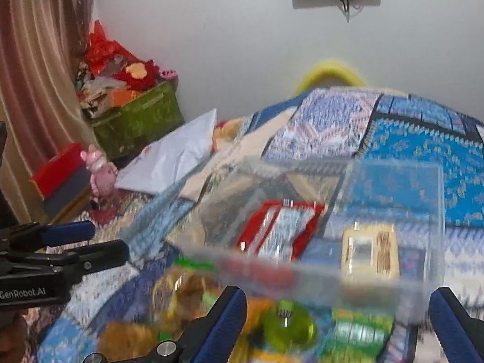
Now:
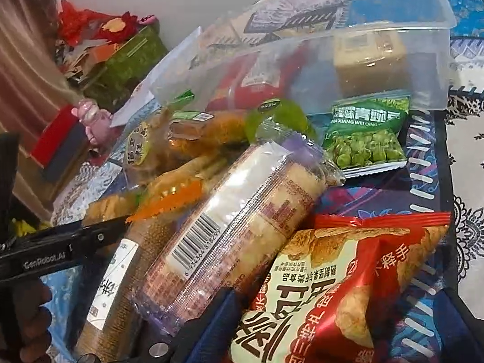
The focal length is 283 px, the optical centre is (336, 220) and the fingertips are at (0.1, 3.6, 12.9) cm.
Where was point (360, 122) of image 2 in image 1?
[353, 341]
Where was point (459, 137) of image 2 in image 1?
[423, 360]
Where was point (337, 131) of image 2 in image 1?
[335, 345]
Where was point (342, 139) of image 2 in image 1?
[338, 356]
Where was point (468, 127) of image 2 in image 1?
[432, 351]
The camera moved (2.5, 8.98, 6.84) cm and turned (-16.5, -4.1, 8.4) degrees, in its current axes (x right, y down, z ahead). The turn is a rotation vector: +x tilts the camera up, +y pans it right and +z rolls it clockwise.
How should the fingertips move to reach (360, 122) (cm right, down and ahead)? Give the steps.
Same point in image 1: (353, 341)
Lens distortion: too large to triangulate
Estimated depth ≈ 16.7 cm
Right of the camera ≈ 1.5 cm
Down from the camera ≈ -6.0 cm
From the fingertips = (right, down, depth) − fingertips = (1.5, -6.0, 16.7) − (0.1, 3.6, 12.9) = (1.4, -9.6, 3.8) cm
Between the fingers? no
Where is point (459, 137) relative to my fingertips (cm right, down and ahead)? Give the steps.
Same point in image 1: (423, 360)
Lens distortion: too large to triangulate
Estimated depth ≈ 15.4 cm
Right of the camera ≈ 7.5 cm
Down from the camera ≈ -5.1 cm
From the fingertips = (right, down, depth) − fingertips = (7.5, -5.1, 15.4) − (0.1, 3.6, 12.9) = (7.4, -8.7, 2.5) cm
Between the fingers? no
